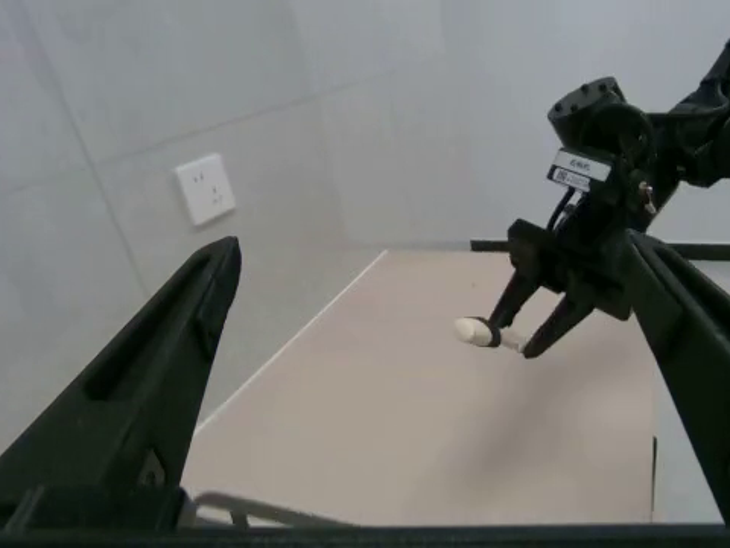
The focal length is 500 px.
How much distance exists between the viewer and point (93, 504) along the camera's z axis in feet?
0.220

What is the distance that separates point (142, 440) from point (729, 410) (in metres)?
0.099

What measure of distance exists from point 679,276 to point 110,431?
11.2 centimetres

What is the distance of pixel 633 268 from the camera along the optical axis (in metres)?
0.117

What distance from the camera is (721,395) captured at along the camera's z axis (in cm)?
8.4

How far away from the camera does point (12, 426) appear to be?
552 millimetres

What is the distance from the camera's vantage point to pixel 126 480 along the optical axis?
0.244 feet

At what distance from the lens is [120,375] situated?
0.291 ft

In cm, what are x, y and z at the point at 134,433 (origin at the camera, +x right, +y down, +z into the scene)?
(-3.5, 2.4, 7.7)

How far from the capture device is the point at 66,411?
7.8 cm

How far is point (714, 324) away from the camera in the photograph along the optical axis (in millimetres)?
90

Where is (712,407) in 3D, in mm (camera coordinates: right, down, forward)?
(65, 25, 88)

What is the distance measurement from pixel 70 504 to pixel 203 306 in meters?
0.046

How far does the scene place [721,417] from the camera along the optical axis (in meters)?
0.085

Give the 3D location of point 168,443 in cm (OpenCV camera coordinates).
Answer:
(-3.4, 3.0, 8.9)
